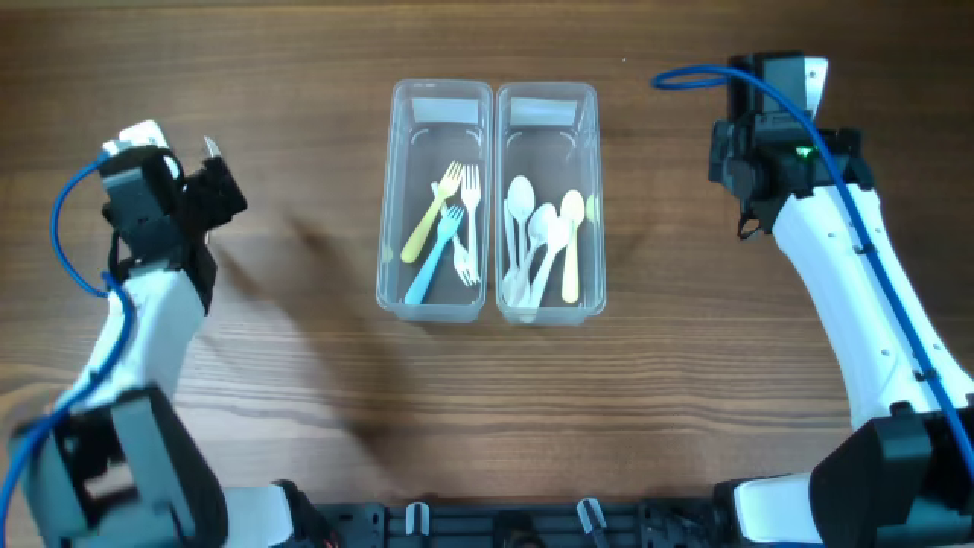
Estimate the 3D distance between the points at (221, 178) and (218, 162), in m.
0.019
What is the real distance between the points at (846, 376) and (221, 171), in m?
0.660
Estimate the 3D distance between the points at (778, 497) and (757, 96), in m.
0.343
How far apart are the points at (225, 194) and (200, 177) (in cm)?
4.3
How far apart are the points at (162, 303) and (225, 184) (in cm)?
27.2
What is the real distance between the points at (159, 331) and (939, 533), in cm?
55.7
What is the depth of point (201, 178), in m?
0.761
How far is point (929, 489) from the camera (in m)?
0.445
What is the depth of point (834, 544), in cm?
46.7
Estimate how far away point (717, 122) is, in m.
0.735
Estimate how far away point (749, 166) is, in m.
0.543
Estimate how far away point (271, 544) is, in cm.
64.6
